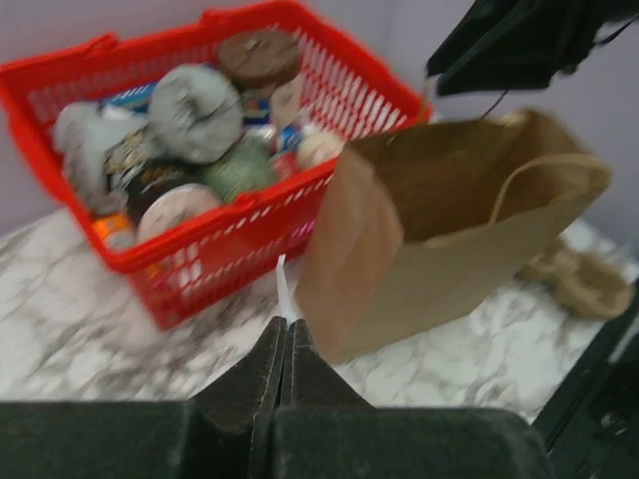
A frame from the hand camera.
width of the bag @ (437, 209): 13.8 inches
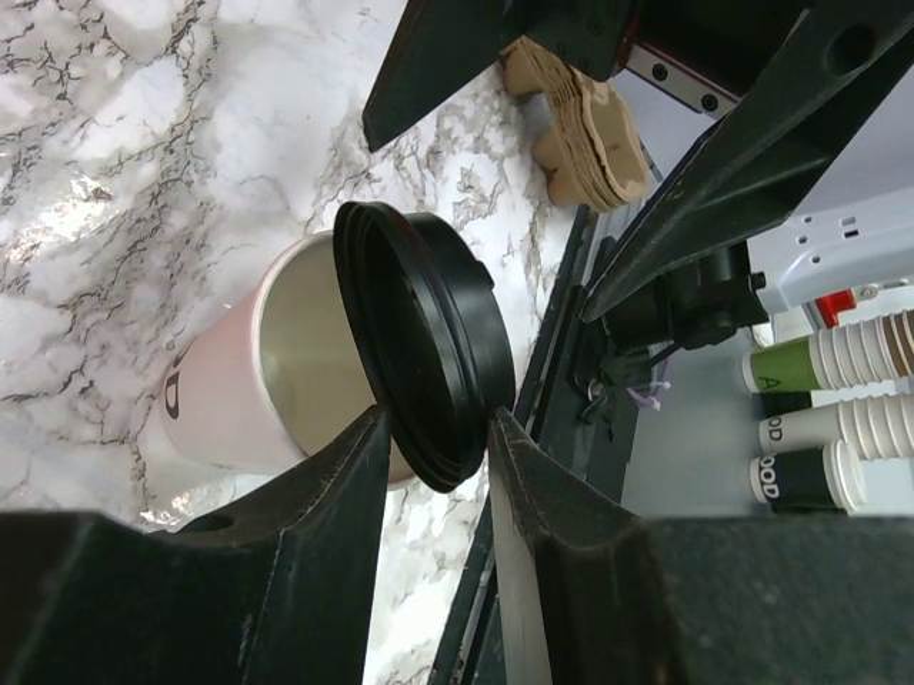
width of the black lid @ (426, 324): 1.7 inches
